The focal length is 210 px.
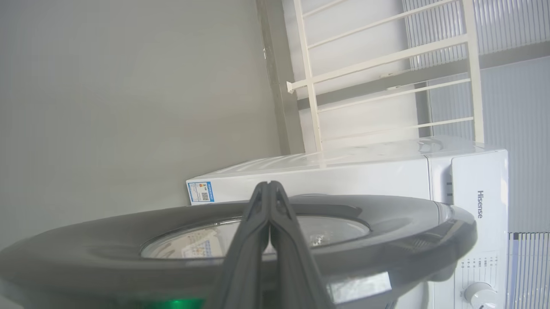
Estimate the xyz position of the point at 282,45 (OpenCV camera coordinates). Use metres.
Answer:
(0.045, -0.580, 1.159)

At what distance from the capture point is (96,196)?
482 millimetres

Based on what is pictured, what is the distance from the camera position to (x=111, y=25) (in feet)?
1.757

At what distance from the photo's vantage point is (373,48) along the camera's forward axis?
3.306 feet

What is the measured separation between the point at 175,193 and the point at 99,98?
33.0cm

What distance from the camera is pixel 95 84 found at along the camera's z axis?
504mm

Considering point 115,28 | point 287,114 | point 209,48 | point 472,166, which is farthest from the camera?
point 287,114

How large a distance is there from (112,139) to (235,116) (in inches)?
18.64

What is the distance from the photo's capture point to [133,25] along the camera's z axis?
0.587 metres

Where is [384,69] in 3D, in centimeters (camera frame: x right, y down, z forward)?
(52.6, -38.5, 99.1)

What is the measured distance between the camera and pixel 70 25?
18.08 inches

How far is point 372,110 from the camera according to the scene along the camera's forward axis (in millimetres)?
1052

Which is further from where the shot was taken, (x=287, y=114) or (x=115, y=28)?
(x=287, y=114)

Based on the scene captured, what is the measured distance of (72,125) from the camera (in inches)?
18.03

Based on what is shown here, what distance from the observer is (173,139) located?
2.211 ft

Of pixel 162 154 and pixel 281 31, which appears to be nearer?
pixel 162 154

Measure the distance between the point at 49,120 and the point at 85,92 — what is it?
0.100 meters

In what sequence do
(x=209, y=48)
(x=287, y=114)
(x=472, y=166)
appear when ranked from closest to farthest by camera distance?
(x=472, y=166) → (x=209, y=48) → (x=287, y=114)

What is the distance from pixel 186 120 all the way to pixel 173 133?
0.232 feet

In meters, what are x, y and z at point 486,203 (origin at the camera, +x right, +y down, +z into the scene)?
(0.368, 0.092, 0.350)

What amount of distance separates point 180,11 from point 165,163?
53.9 cm

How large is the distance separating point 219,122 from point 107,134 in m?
0.381

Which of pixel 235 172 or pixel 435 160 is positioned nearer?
pixel 435 160
